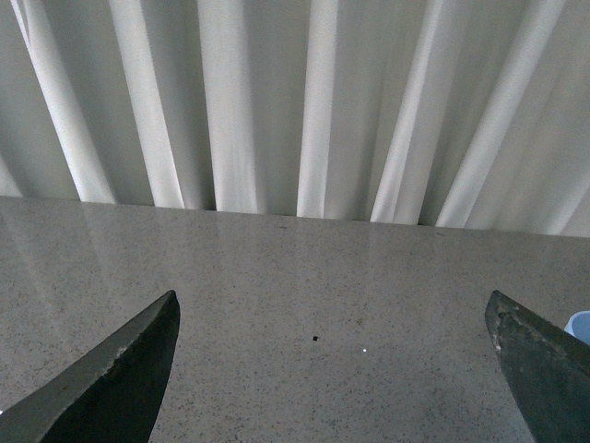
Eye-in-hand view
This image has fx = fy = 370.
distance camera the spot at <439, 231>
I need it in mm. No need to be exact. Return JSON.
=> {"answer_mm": 648}
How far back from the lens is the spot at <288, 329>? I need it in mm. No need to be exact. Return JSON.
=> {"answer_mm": 447}
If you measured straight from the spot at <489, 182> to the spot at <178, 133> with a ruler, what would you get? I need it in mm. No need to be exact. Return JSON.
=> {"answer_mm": 519}
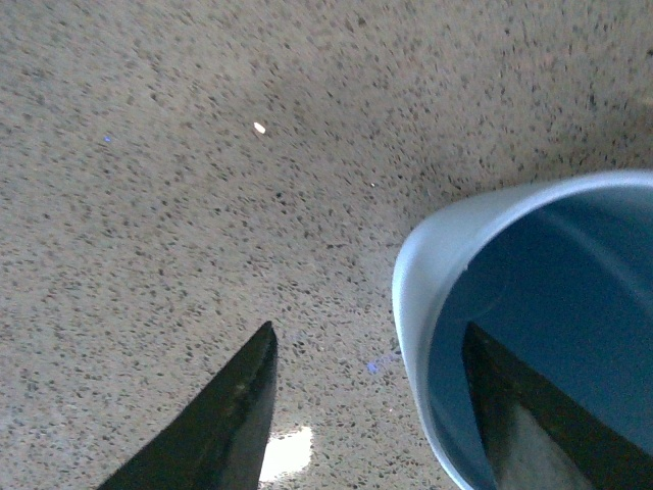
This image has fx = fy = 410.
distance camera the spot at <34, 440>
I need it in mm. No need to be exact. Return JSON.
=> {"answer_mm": 194}
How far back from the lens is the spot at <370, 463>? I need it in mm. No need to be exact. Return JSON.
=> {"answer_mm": 192}
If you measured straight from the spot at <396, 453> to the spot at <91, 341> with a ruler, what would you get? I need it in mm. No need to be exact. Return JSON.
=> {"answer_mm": 152}
